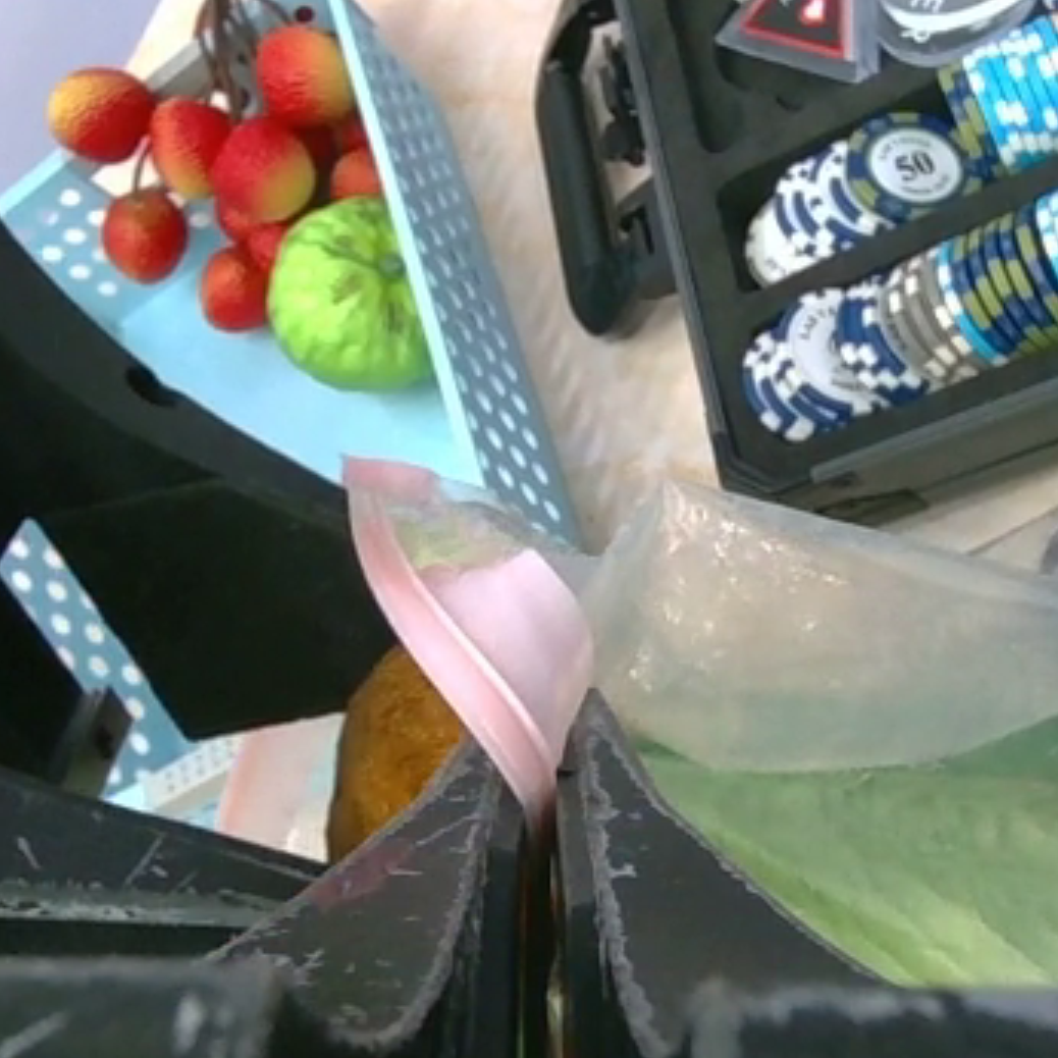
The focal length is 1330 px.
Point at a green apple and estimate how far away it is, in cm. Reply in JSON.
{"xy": [340, 310], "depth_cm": 46.0}
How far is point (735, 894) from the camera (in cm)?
8.9
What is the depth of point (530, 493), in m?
0.424
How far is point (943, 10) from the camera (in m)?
0.376
